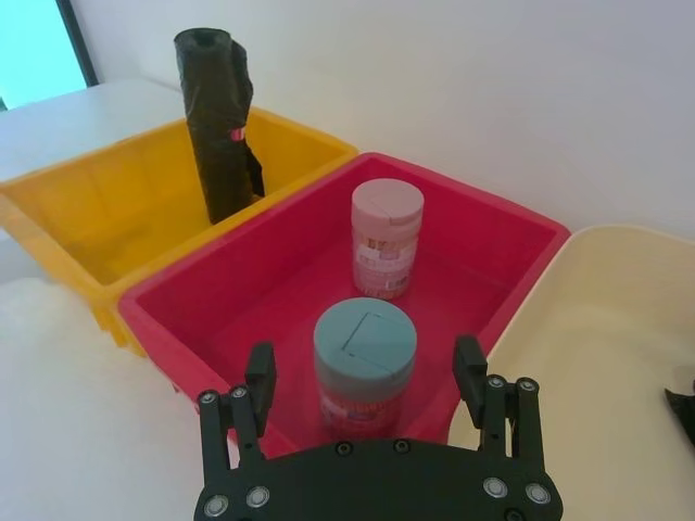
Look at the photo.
The camera is separated from point 29,141 by 0.515 meters.
Given point 262,355 and point 472,249, the farther one from the lens is point 472,249.
Point 225,360 sits 0.287 meters from the camera.
In this photo, of point 90,406 and point 470,210, the one closer to the camera is point 90,406.
The Euclidean distance from point 90,406 to point 620,388 measures 0.341 meters.
Point 620,388 lies at roughly 0.279 meters from the camera.
